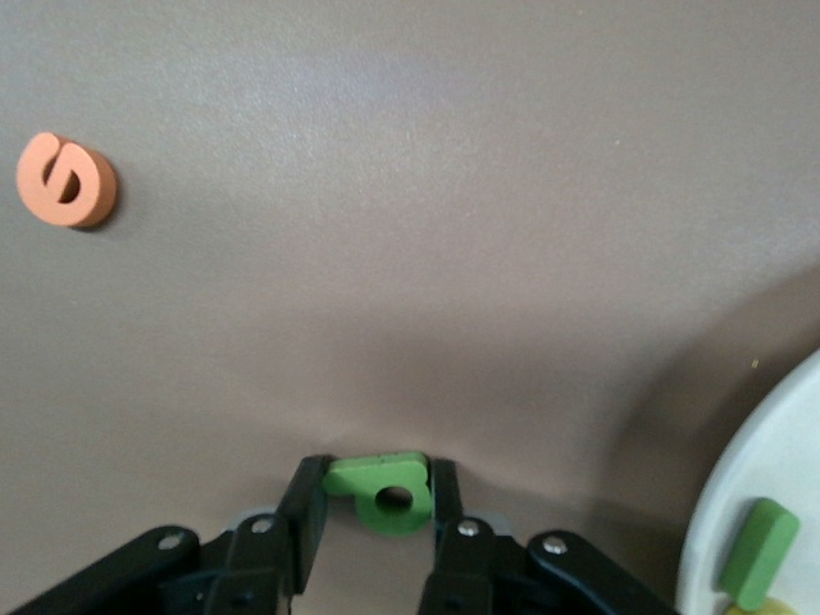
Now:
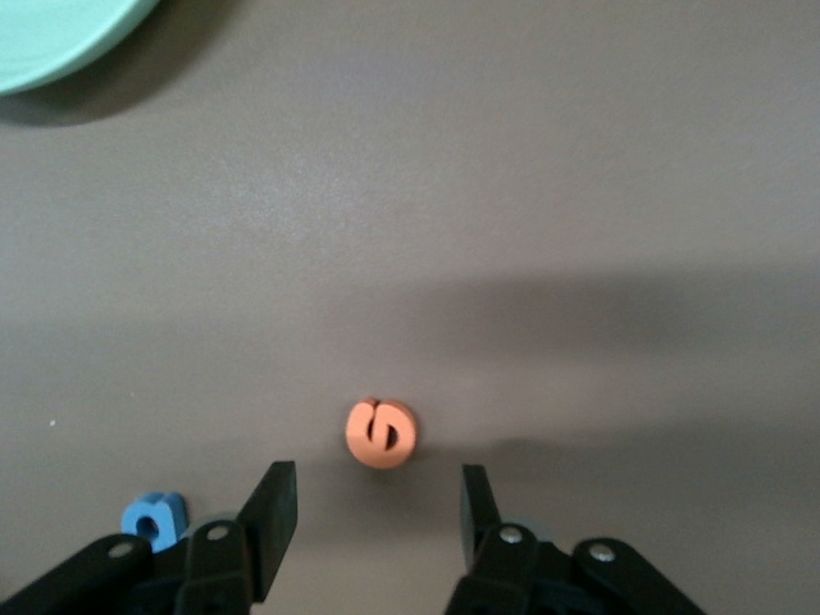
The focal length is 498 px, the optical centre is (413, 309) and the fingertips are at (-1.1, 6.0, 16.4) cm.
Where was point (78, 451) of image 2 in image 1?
out of view
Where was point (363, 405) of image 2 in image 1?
[47, 136]
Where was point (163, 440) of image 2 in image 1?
out of view
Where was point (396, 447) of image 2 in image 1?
[73, 202]
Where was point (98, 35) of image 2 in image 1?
out of view
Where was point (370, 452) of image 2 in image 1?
[41, 198]
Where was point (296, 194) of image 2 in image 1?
out of view
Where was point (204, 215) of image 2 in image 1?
out of view
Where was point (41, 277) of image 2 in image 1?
out of view
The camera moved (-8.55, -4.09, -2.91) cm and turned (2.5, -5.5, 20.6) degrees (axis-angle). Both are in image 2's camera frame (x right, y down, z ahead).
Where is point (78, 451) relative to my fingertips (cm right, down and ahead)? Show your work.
In image 1: out of view, so can't triangulate
Depth ≈ 20.9 cm
Right of the camera ≈ -14.2 cm
Down from the camera ≈ 6.1 cm
Offset = (right, down, depth) - fingertips = (-14.2, 6.1, 20.9) - (-1.1, 6.0, 16.4) = (-13.1, 0.1, 4.5) cm
Would closing now pinch that exact spot? no
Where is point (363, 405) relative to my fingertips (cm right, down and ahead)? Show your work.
In image 1: (47, 136)
Lens distortion: small
Without the rotation = (47, 136) rotated by (-2.5, 5.5, -20.6) degrees = (88, 291)
Parallax in x = 88 - 363 = -275 px
Pixels from centre = 88 - 413 = -325 px
Depth = (focal length × move right - pixels from centre × move ahead) / parallax = (498 × (-8.55) - (-325) × (-2.91)) / (-275) = (-4257.9 - 945.75) / (-275) = -5203.65 / (-275) = 18.9 cm
Right of the camera = (x - centre x) × depth / focal length = (363 - 413) × 18.9 / 498 = -1.9 cm
Down from the camera = (y - centre y) × depth / focal length = (405 - 309) × 18.9 / 498 = 3.6 cm
Offset = (right, down, depth) - fingertips = (-1.9, 3.6, 18.9) - (-1.1, 6.0, 16.4) = (-0.8, -2.4, 2.5) cm
Would closing now pinch that exact spot? no
